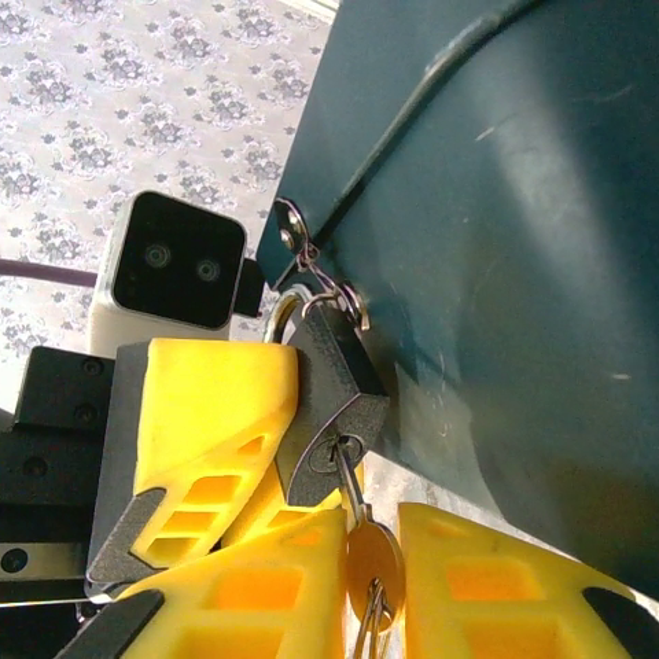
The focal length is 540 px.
For the blue box at 586,275 to come late in a sideways sweep across the picture, which side should the sweep start on, right or left?
[A] right [B] left
Answer:
[B]
If someone viewed this photo upside down, would the key at 374,563 look higher than the padlock at 326,398 to them?
[A] no [B] yes
Answer:
[B]
If this image were projected onto a see-through screen, is the blue box at 586,275 on the left or right for viewers on the projector's side?
[A] left [B] right
Answer:
[B]
